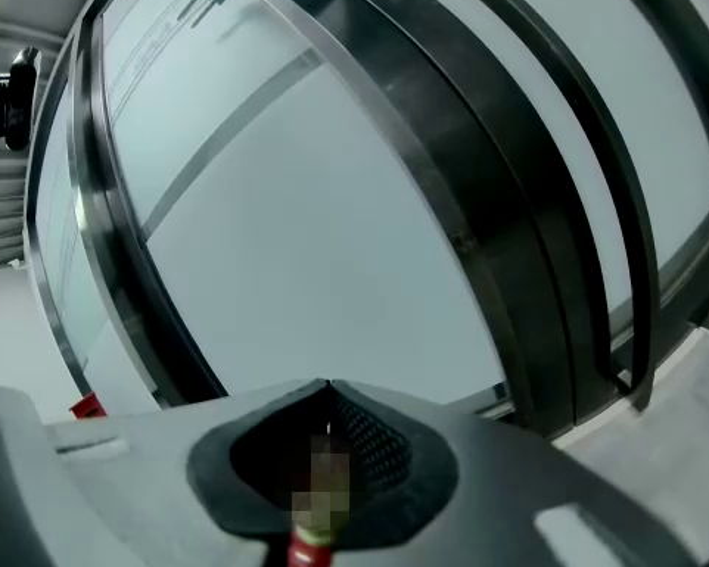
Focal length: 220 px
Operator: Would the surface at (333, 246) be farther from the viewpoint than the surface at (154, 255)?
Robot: No
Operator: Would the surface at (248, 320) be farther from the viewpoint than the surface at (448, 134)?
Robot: Yes
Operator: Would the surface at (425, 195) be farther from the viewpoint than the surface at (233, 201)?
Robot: No
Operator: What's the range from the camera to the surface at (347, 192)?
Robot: Roughly 0.299 m
